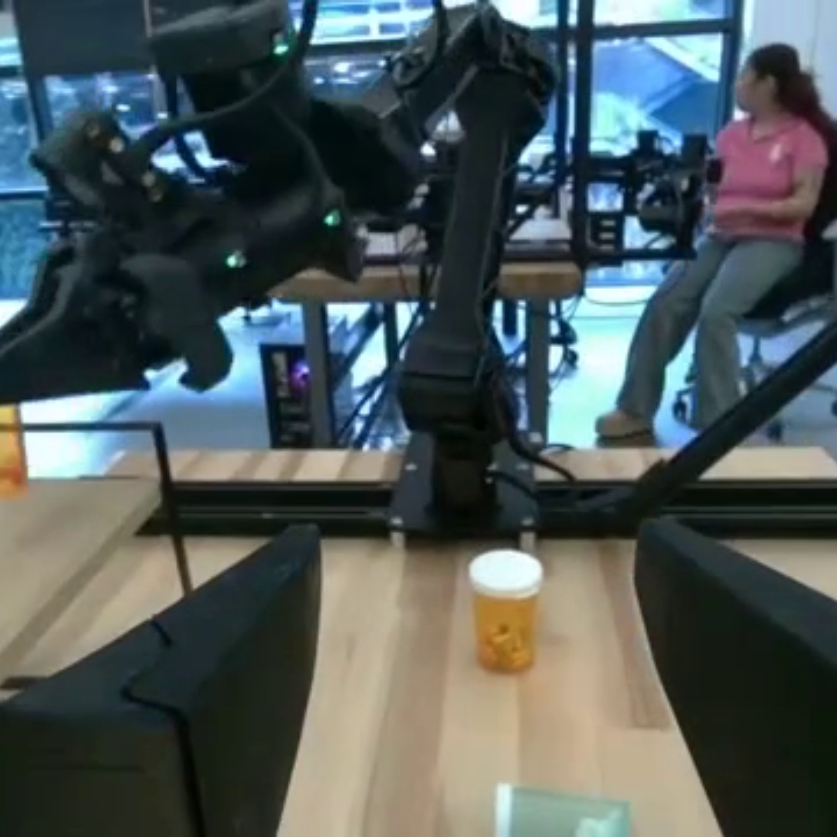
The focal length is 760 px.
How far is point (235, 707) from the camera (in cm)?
7.0
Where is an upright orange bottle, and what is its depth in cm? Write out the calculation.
Location: (505, 610)
Endpoints: (505, 549), (505, 673)
Apparent size = 673 - 549 = 124 px
True size: about 7.8 cm
Depth = focal length * true size / apparent size = 760 * 7.8 / 124 = 47.8 cm
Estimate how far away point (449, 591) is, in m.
0.566
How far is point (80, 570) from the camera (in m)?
0.341
